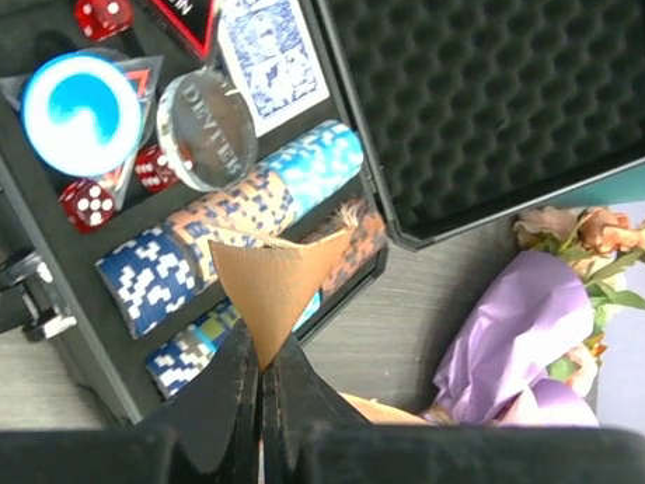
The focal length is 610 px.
### Would the hand remain short of the lilac paper near 530,320 following a 16 cm forward move along its axis?
a) No
b) Yes
b)

### State the lateral offset of the lilac paper near 530,320 with respect to the gripper tips.
a) left by 22.2 cm
b) right by 22.2 cm
b)

